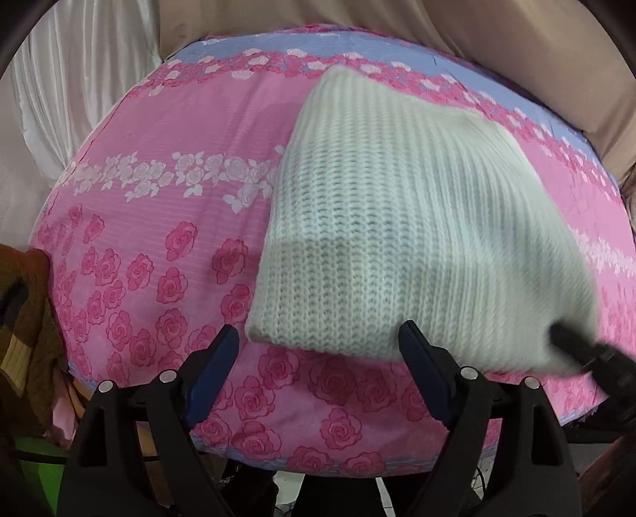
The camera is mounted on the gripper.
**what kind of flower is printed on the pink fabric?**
roses

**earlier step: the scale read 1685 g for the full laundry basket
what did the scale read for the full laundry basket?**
1685 g

**please estimate depth for the pink rose cover seen at <159, 239>**
About 18.8 centimeters.

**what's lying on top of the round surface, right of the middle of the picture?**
it's a pale, off-white knitted item that looks folded.

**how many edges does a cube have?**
12 edges

**Determine the distance from point <354, 227> to the pink rose cover seen at <159, 239>.**
About 17.6 centimeters.

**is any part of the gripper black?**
yes, its jaws are black

